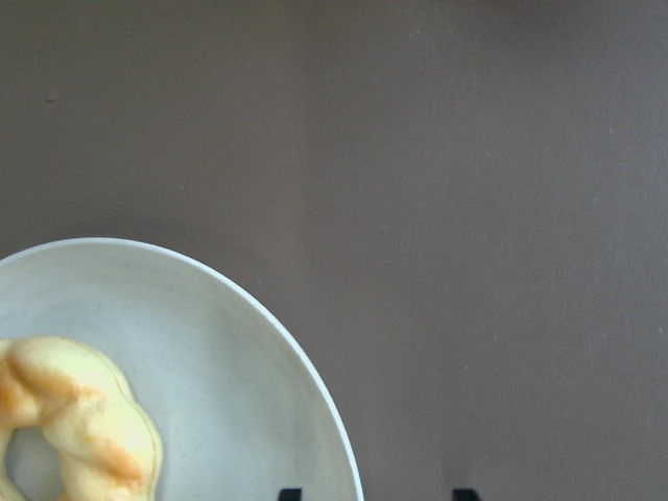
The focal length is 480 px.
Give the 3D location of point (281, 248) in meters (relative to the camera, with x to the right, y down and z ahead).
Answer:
(-0.022, 0.000, 0.194)

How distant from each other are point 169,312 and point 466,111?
0.443 ft

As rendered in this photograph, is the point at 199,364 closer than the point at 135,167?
Yes

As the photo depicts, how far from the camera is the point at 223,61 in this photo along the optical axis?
204 millimetres

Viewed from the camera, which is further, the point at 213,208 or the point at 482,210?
the point at 213,208

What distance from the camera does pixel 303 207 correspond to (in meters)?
0.193

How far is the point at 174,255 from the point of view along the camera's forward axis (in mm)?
173

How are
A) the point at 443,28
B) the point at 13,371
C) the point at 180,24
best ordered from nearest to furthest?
1. the point at 13,371
2. the point at 443,28
3. the point at 180,24

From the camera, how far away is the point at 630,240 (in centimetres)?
16.9

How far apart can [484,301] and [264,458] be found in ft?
0.322

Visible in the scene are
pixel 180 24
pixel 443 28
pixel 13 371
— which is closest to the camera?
pixel 13 371

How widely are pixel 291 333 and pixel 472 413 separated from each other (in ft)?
0.242

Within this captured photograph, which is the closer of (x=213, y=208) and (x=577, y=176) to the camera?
(x=577, y=176)

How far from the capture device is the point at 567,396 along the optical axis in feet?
0.558

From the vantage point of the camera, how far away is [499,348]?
0.576ft

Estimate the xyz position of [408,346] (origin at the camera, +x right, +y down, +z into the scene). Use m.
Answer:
(0.028, 0.037, 0.182)

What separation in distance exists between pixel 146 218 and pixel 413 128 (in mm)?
118

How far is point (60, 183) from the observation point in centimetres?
21.6

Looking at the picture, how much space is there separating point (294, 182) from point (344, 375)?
0.079m

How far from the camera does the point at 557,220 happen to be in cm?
17.4

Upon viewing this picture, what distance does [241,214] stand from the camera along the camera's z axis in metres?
0.198

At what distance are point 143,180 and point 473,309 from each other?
146mm

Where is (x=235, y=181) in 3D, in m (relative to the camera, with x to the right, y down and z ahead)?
(-0.041, -0.028, 0.200)
